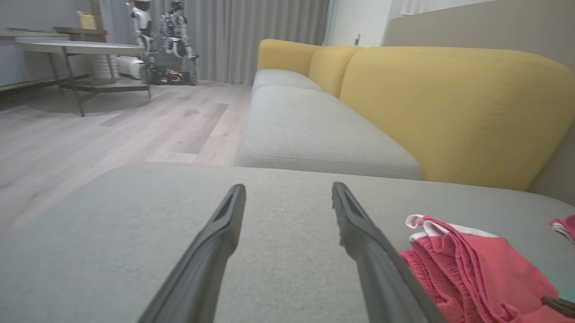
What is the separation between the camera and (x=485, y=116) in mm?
539

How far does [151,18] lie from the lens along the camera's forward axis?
290.9 centimetres

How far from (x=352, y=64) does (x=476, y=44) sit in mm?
635

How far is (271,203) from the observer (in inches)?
12.72

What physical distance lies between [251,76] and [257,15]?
83.2cm

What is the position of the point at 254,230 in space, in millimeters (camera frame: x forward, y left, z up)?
(272, 42, -74)

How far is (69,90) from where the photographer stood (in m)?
2.029

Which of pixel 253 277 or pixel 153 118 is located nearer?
pixel 253 277

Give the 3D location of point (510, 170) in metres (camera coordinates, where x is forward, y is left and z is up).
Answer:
(0.587, -0.624, 0.001)

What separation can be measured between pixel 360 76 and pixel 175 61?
2632mm

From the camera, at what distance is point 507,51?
54.1 cm

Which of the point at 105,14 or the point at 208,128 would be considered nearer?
the point at 208,128

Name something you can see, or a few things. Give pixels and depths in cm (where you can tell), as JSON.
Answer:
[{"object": "garment", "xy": [471, 265]}, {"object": "table", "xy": [68, 49], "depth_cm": 131.9}]

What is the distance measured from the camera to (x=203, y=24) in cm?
309.0

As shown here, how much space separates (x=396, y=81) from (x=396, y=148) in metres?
0.359

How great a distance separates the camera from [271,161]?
57.6 cm

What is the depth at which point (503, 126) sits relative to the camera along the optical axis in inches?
20.84

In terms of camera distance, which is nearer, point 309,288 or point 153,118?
point 309,288
